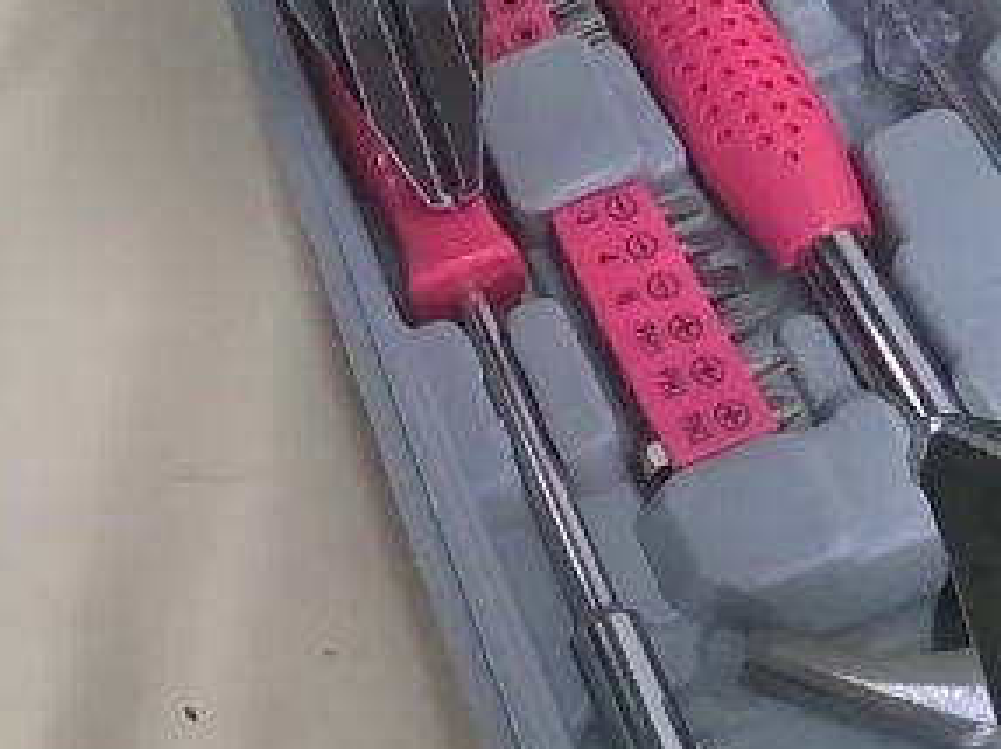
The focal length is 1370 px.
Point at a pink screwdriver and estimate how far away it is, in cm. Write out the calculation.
Location: (701, 36)
Edge pixels: (688, 149), (809, 80)
Size in the image = sqrt((809 - 688)^2 + (149 - 80)^2) = 139 px
Physical size ≈ 2.1 cm
Distance from the camera = focal length * physical size / size in the image = 1370 * 2.1 / 139 = 20.7 cm
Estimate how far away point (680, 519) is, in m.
0.182
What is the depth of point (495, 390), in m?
0.200
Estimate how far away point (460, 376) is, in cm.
20.1
